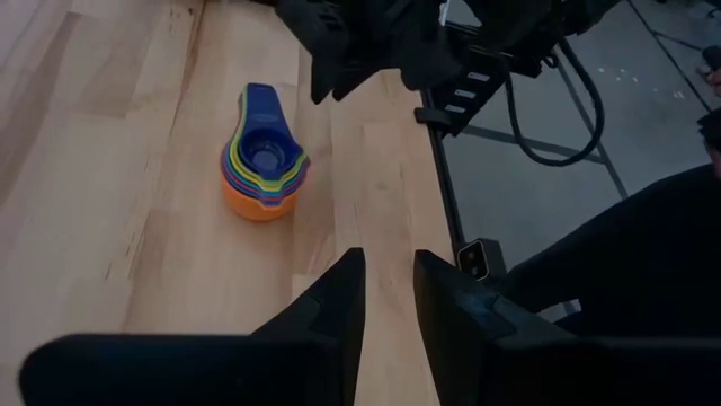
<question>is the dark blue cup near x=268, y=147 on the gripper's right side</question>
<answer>No</answer>
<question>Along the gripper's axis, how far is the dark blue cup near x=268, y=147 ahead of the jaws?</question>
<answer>Approx. 25.7 centimetres</answer>
